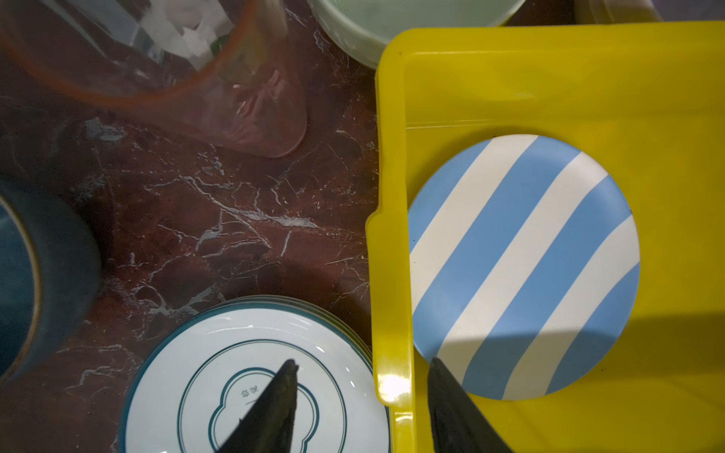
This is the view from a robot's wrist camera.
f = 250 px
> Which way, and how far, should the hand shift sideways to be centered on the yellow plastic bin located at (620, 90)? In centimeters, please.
16.7cm right.
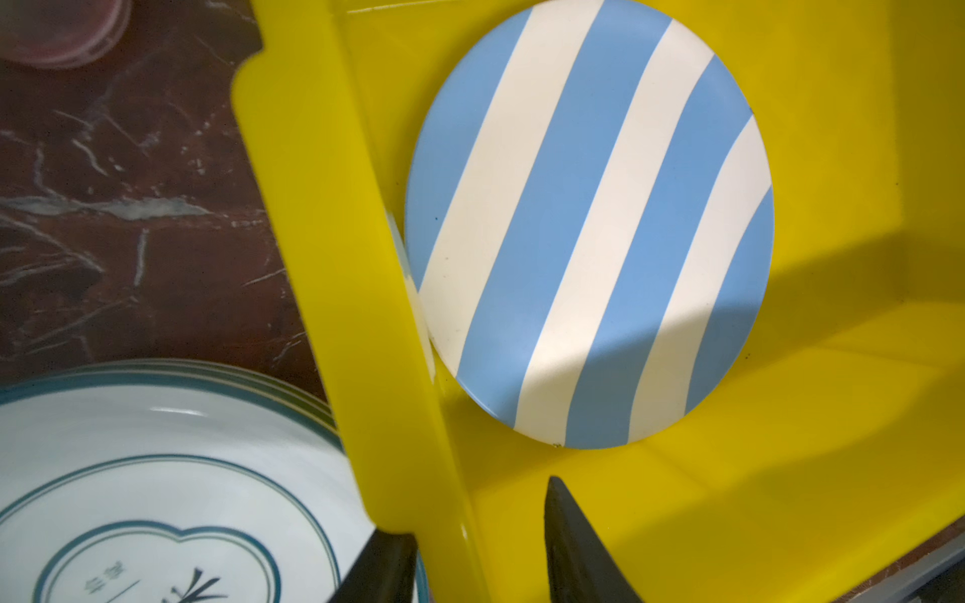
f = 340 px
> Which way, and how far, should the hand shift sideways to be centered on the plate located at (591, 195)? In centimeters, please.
5.6cm right.
